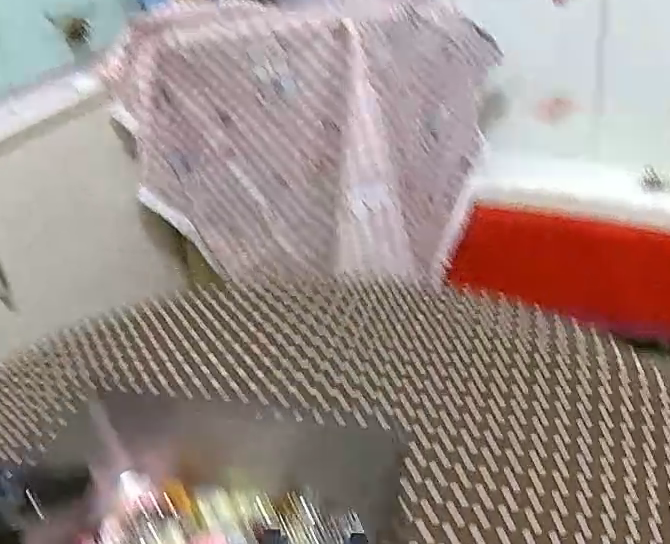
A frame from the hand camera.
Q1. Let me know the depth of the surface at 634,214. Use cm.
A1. 131.1cm

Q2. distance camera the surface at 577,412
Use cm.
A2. 30.6cm

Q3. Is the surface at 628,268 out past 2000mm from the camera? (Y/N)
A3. N

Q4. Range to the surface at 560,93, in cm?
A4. 153.4cm

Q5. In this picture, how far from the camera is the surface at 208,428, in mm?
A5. 242mm

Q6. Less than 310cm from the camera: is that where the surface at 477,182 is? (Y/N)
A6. Y

